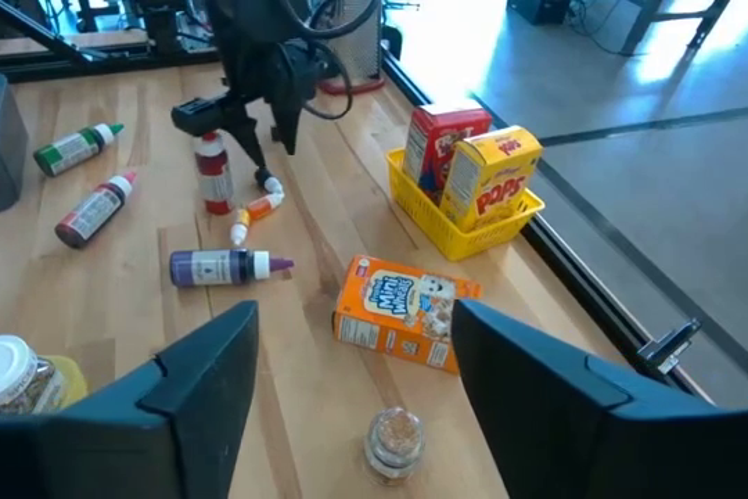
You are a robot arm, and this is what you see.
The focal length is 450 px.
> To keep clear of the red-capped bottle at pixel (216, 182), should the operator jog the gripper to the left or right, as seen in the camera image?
Right
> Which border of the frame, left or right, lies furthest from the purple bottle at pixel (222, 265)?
Right
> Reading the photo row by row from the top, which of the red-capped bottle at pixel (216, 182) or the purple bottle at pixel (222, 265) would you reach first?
The red-capped bottle
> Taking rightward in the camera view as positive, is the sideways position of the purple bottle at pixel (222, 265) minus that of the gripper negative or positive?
Negative
